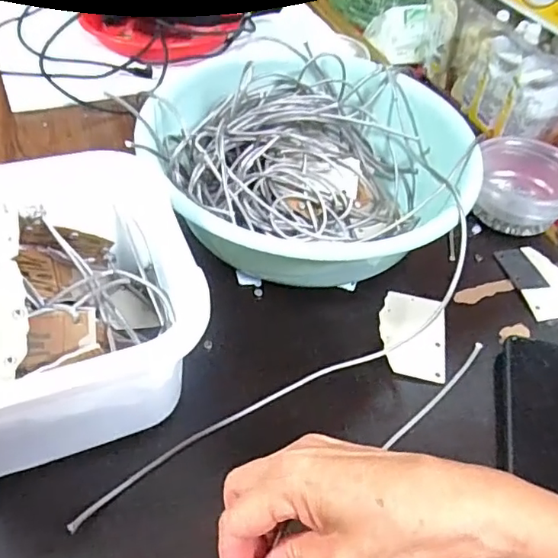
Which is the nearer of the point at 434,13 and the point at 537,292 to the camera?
the point at 537,292

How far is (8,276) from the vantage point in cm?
34.3

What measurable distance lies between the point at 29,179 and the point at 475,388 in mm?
378

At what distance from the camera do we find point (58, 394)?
31.9 cm

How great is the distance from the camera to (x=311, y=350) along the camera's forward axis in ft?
1.52

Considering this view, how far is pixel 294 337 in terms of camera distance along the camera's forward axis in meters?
0.47

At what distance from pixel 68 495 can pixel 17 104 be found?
54.3 cm

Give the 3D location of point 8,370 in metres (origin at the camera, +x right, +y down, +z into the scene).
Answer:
(-0.159, 0.053, 0.324)

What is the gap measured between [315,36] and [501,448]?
0.70 metres

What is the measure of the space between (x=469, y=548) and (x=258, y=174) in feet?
1.25

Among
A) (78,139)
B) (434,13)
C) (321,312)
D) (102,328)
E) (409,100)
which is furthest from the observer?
(434,13)

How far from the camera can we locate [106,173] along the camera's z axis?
0.43 m

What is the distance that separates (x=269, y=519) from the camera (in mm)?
253

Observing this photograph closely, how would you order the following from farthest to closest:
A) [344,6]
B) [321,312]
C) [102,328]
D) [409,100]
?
[344,6]
[409,100]
[321,312]
[102,328]

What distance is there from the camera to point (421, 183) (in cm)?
56.8

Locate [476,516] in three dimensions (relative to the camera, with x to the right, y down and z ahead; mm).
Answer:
(81, 97, 225)

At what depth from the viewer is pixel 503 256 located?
0.55m

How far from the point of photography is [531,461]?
0.39 m

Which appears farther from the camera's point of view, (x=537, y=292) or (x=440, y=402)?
(x=537, y=292)

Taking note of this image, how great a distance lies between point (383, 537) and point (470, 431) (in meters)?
0.21

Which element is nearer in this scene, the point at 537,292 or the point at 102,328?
the point at 102,328

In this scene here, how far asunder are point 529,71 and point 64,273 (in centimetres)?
56.5

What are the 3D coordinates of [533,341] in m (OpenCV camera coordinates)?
(0.213, 0.052, 0.461)
